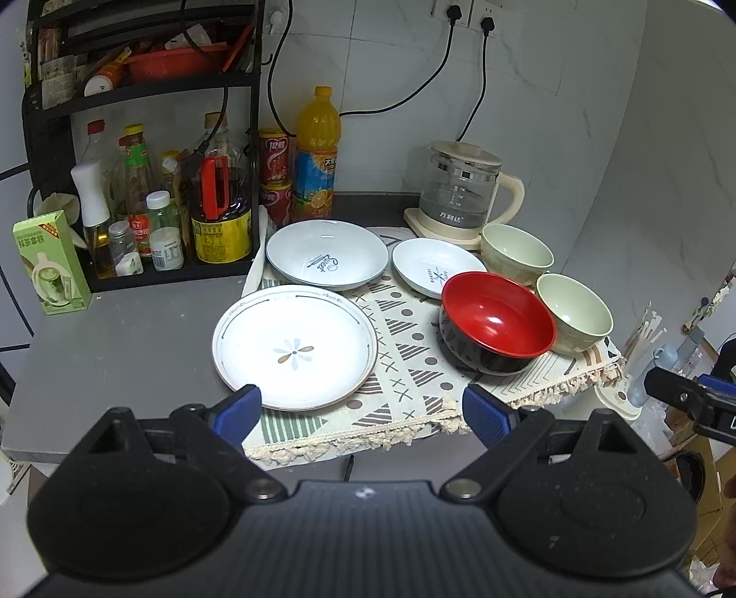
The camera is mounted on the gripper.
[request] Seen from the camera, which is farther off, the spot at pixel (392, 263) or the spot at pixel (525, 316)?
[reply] spot at pixel (392, 263)
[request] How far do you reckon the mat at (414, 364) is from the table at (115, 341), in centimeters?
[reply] 43.0
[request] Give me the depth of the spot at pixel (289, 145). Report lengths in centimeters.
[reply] 59.4
